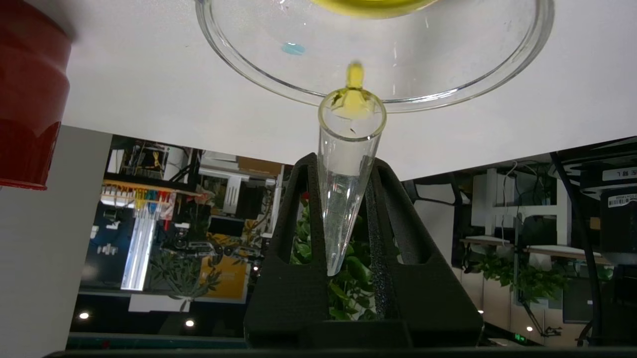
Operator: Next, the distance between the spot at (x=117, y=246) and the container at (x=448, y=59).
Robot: I get 152.0in.
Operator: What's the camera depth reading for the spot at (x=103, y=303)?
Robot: 130.3in.
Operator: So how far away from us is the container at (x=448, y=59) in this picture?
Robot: About 4.7in from the camera.
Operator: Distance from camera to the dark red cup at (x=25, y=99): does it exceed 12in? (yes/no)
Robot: No
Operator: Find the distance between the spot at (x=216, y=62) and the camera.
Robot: Around 7.9in.
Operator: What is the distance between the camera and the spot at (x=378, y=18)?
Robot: 5.3in from the camera.
